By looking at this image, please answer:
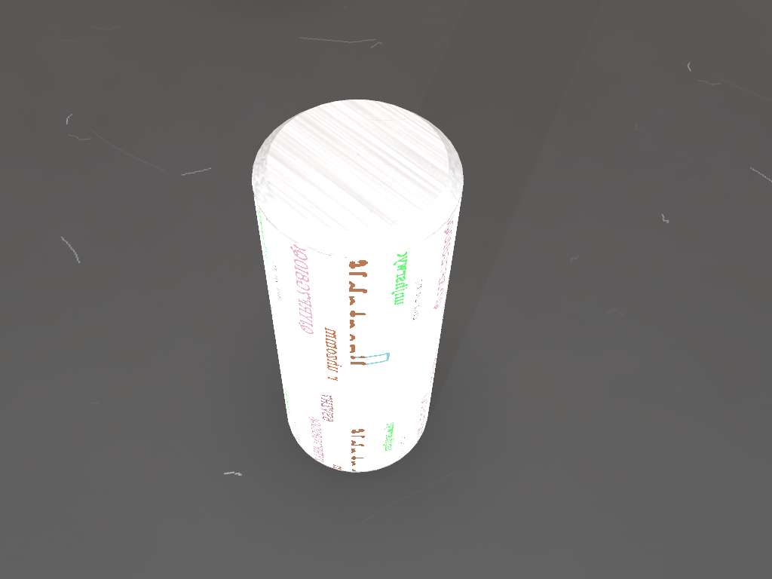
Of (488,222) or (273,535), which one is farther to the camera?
(488,222)

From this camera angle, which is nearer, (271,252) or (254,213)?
(271,252)

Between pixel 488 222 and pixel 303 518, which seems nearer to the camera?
pixel 303 518

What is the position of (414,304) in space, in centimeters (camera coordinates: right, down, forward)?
(0.7, 0.4, 21.4)

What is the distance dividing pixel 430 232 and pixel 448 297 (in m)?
0.151

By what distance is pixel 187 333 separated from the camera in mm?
328

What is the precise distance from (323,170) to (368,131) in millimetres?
18

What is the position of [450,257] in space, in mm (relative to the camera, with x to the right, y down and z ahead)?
(17, -9, 218)

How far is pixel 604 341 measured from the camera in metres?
0.332

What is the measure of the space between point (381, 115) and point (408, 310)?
0.051 meters

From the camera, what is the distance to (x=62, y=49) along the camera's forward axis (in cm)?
42.8

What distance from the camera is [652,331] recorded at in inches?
13.21

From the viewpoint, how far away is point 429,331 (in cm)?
23.5

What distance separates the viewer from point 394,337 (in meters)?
0.222

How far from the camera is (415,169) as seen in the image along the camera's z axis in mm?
200

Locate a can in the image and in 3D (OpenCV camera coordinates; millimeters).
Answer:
[357,273], at (-7, -4, 195)

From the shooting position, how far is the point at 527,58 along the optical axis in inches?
17.12

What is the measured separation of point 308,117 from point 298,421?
0.372 feet
